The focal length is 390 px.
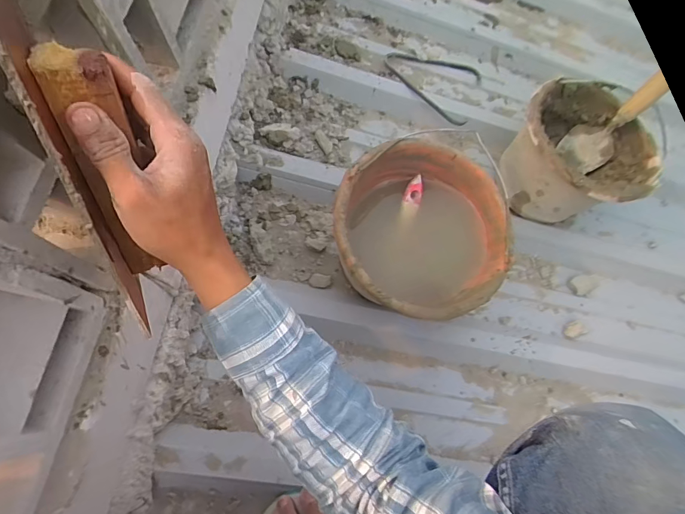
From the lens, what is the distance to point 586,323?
28.71 inches

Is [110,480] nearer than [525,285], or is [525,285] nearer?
[110,480]

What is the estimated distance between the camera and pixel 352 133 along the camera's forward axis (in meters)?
0.72

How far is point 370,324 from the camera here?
0.61 metres

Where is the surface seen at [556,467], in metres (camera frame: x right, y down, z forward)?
(0.143, 0.140, 0.264)

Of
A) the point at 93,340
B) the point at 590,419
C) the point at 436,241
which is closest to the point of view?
the point at 590,419

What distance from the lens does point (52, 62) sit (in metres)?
0.21

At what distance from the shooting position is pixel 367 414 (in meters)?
0.32

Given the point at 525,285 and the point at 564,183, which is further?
the point at 525,285

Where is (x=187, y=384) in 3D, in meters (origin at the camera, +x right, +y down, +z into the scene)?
(-0.201, 0.165, 0.512)

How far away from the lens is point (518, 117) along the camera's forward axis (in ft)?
2.68

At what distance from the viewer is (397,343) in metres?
0.62

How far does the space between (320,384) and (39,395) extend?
0.807 ft

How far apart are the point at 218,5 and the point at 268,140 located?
195 mm

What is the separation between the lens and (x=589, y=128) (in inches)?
27.99

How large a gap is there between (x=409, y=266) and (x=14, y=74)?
0.49m

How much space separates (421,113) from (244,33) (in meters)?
0.33

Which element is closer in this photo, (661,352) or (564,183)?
(564,183)

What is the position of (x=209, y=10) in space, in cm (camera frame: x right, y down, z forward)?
(-17.5, -32.4, 51.8)

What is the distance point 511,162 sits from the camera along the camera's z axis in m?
0.70

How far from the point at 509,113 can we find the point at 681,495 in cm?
77.9

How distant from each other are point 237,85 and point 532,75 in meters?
0.66

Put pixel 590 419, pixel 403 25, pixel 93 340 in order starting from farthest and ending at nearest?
pixel 403 25, pixel 93 340, pixel 590 419
